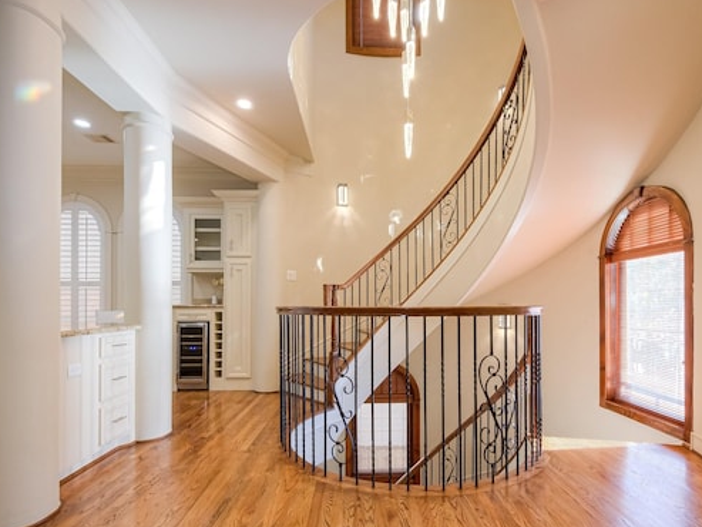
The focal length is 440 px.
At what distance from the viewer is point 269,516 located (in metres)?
2.34

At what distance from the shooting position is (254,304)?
599cm

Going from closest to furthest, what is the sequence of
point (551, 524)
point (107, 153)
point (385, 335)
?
point (551, 524) < point (385, 335) < point (107, 153)

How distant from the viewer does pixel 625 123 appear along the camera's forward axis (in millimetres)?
3238

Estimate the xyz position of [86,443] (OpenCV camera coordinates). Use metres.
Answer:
(-1.80, 1.23, 3.04)

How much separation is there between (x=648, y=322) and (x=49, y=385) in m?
4.71

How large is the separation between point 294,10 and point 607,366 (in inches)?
173

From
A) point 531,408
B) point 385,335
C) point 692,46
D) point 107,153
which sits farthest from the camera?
point 107,153

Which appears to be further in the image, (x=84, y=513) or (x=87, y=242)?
(x=87, y=242)

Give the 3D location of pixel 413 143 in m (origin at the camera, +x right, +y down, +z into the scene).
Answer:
(0.91, -1.73, 6.40)

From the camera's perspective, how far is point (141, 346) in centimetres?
378

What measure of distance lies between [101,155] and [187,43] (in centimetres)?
359

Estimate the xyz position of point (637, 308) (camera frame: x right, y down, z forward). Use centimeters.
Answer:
(281, 44, 422)

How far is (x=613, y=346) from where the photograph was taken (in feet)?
14.8

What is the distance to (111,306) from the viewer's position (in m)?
6.73

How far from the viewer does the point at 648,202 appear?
157 inches

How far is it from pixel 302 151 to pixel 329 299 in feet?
7.47

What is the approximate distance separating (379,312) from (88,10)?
8.45 feet

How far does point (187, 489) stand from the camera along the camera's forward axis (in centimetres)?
271

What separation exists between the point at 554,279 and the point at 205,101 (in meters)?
4.26

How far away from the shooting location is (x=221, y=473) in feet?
9.69

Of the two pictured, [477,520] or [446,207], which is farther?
[446,207]

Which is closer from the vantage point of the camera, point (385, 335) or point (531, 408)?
point (531, 408)
